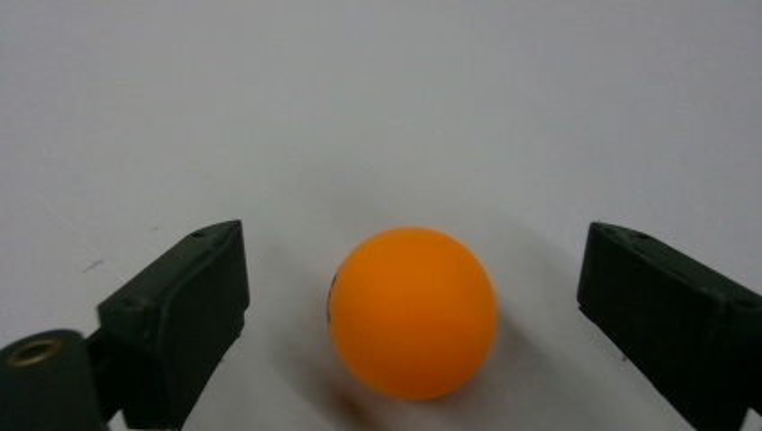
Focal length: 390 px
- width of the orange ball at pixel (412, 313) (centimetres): 3.8
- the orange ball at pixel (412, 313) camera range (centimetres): 8.0
